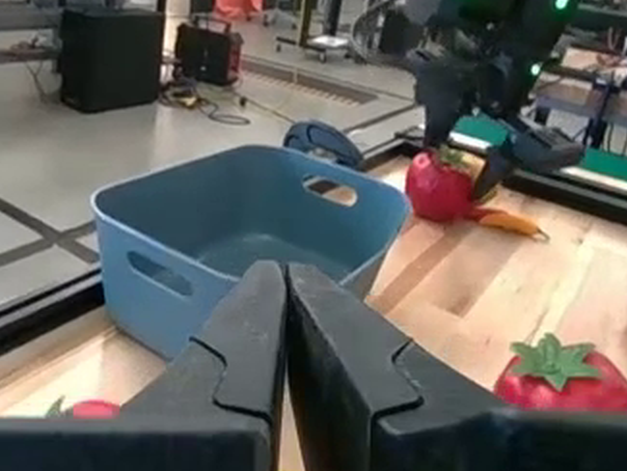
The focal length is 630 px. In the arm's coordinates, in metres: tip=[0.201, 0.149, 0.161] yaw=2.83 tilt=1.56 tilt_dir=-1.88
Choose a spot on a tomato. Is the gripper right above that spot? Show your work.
Tomato: at (560, 379)
Spot straight below the gripper: below the image
Offset right in the image ≈ 0.159 m
Offset up in the image ≈ 0.151 m
Image right, in the arm's axes = (cos(yaw), sin(yaw)) = (cos(2.83), sin(2.83)) = (-0.952, 0.307)
Image up, in the arm's axes = (-sin(yaw), cos(yaw)) = (-0.307, -0.952)
Move = offset right * image right + offset up * image up = 0.159 * (-0.952, 0.307) + 0.151 * (-0.307, -0.952) = (-0.198, -0.095) m
New position = tip + move = (0.201, 0.149) + (-0.198, -0.095) = (0.003, 0.054) m
Length of the move = sqrt((-0.198)^2 + (-0.095)^2) = 0.220 m
Lined up (within 0.02 m)? 0.220 >= 0.02, so no
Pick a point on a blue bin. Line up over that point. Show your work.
Blue bin: at (224, 211)
Spot straight below the gripper: below the image
Offset right in the image ≈ -0.003 m
Offset up in the image ≈ 0.359 m
Image right, in the arm's axes = (cos(yaw), sin(yaw)) = (cos(2.83), sin(2.83)) = (-0.952, 0.307)
Image up, in the arm's axes = (-sin(yaw), cos(yaw)) = (-0.307, -0.952)
Move = offset right * image right + offset up * image up = -0.003 * (-0.952, 0.307) + 0.359 * (-0.307, -0.952) = (-0.107, -0.343) m
New position = tip + move = (0.201, 0.149) + (-0.107, -0.343) = (0.094, -0.194) m
Length of the move = sqrt((-0.107)^2 + (-0.343)^2) = 0.359 m
Already lined up (within 0.02 m)? 0.359 >= 0.02, so no
